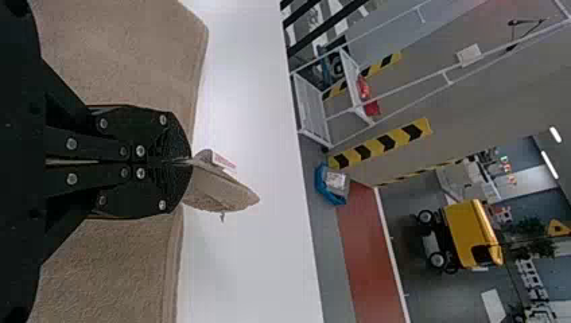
**Question:** How far does the camera sit from the spot at pixel (x=376, y=255)?
**Answer:** about 2.5 m

**Question:** What depth does the camera see the spot at pixel (x=346, y=298) at?
**Answer:** about 1.9 m

**Question:** What distance is the spot at pixel (x=234, y=171) from the camera at?
**Answer:** about 0.4 m

**Question:** How far does the spot at pixel (x=276, y=210) lie from the point of view of this shot?
**Answer:** about 0.4 m

**Question:** What's the camera's distance to the spot at pixel (x=368, y=66)?
**Answer:** about 2.4 m

**Question:** Tell me if the spot at pixel (x=86, y=77) is nearer to the camera than 0.5 m. (Y/N)
**Answer:** Y

